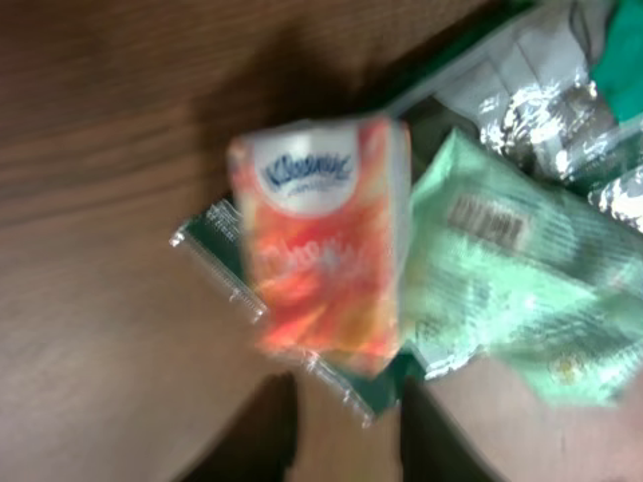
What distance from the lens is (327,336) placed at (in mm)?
125

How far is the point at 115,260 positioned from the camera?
0.177m

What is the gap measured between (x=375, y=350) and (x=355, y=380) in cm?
10.2

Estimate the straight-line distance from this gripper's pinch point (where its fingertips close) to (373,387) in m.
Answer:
0.138

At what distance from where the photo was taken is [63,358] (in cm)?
20.0

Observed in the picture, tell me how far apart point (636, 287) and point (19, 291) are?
0.239 m

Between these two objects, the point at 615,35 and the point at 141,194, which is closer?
the point at 615,35

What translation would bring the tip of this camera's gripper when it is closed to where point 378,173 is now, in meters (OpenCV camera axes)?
(0.012, -0.053, 0.021)

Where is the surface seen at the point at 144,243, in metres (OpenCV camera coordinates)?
(-0.070, 0.001, 0.175)

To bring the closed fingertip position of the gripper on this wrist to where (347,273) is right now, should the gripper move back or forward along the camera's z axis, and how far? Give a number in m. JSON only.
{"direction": "forward", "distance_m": 0.026}

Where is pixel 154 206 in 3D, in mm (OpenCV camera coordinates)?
(-63, -13, 167)

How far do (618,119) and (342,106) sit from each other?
0.315 ft

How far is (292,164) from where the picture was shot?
11.7cm

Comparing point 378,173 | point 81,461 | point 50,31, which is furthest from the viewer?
point 81,461

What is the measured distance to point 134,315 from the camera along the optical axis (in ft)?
0.627

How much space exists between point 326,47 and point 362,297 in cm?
8.4

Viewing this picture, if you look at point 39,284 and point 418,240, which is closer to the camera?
point 418,240

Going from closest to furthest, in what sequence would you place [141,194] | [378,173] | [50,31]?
1. [378,173]
2. [50,31]
3. [141,194]

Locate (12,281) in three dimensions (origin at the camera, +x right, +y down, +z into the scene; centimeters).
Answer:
(-12.5, 1.7, 17.9)

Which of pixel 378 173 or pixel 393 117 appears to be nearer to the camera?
pixel 378 173

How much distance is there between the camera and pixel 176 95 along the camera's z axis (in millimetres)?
148

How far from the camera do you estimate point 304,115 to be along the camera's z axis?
0.154 metres

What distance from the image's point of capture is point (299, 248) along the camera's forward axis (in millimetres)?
122

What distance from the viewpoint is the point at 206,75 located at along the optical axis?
14.6 centimetres

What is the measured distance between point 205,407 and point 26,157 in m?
0.140

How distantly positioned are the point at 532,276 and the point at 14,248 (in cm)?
19.3

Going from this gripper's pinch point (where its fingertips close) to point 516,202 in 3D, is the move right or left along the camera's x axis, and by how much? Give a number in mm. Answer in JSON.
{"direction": "right", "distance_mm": 60}
